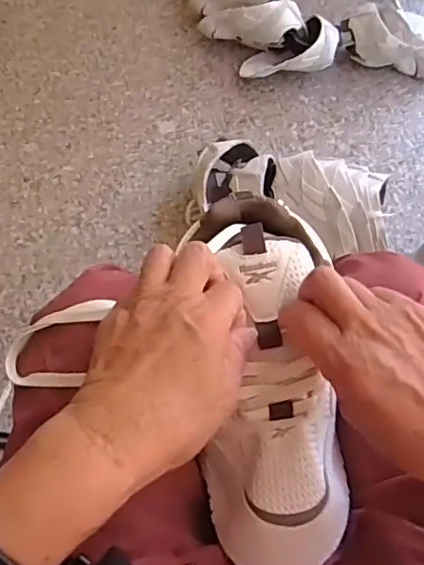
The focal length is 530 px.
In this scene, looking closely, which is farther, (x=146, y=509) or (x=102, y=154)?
(x=102, y=154)

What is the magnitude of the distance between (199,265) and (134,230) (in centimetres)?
60.7

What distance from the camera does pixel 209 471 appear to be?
15.06 inches

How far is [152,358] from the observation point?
282 mm

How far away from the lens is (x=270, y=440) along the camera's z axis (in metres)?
0.351

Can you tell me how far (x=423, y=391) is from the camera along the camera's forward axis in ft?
0.928

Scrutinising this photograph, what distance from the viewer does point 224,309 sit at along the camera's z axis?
31.2 cm

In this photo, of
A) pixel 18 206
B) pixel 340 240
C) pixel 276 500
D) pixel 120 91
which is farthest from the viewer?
pixel 120 91

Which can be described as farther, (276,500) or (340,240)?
(340,240)

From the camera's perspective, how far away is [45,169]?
96.1cm

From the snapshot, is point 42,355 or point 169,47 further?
point 169,47

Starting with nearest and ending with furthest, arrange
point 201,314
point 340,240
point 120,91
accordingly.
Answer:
point 201,314 → point 340,240 → point 120,91

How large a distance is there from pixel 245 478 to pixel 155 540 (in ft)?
0.207

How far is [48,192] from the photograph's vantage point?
3.084ft

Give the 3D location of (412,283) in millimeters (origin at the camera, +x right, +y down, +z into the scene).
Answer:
(152, 0, 399)

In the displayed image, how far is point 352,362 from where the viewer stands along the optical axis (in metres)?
0.284

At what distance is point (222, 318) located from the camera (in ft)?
1.007

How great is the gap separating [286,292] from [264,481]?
0.115 meters

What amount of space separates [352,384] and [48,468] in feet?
0.494

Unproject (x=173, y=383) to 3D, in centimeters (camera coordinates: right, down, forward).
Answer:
(-1.9, 4.9, 27.6)

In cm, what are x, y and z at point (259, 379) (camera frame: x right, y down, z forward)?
(3.0, 6.0, 34.7)

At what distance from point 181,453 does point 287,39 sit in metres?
0.975

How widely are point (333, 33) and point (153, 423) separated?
3.084 feet
